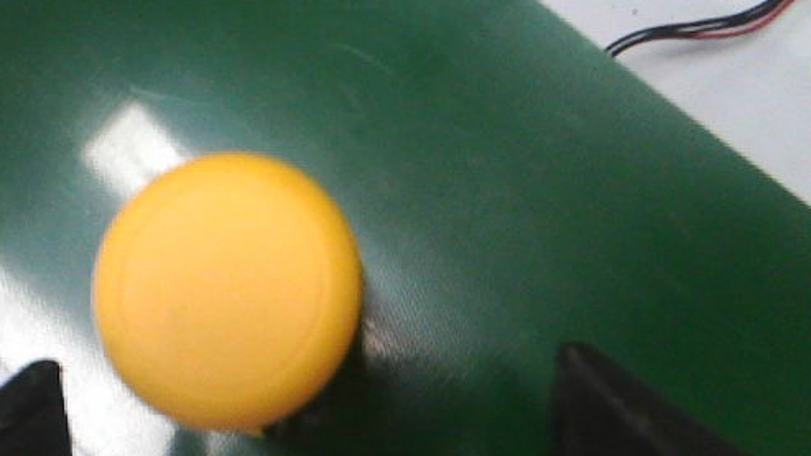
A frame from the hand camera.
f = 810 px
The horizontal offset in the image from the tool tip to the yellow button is 0.014 meters left.
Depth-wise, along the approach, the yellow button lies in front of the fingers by 0.006 meters.
